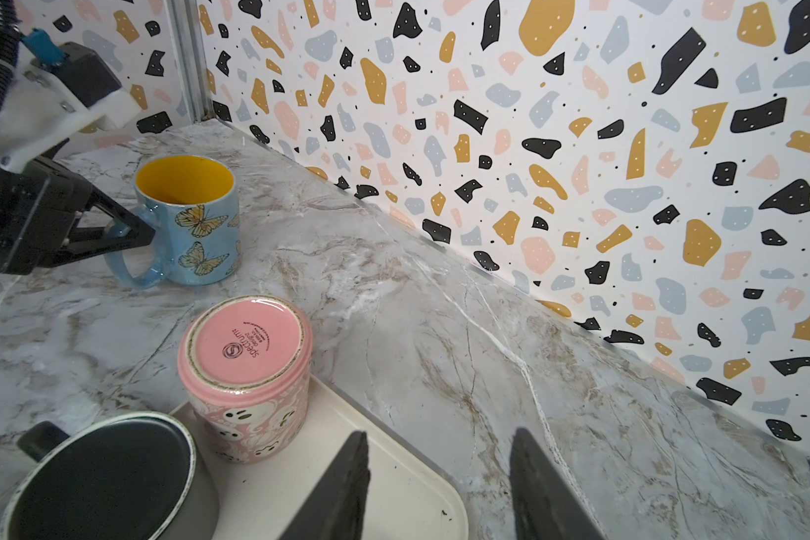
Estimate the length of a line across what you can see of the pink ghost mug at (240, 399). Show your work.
Real size ~ 13.3 cm
Edges: (235, 461), (250, 295)
Size in the image = sqrt((250 - 235)**2 + (461 - 295)**2) = 167 px
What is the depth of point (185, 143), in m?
0.572
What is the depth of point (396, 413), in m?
0.357
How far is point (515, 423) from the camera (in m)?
0.386
